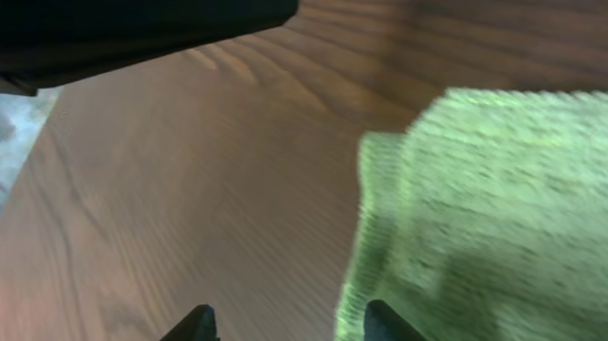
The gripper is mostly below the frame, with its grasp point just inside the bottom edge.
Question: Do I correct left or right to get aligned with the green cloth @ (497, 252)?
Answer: The green cloth @ (497, 252)? right.

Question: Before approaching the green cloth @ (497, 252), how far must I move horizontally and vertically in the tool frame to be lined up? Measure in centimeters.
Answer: It's 5.4cm to the right and 2.1cm up.

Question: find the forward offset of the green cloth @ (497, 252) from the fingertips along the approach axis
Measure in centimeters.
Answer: 0.5cm.

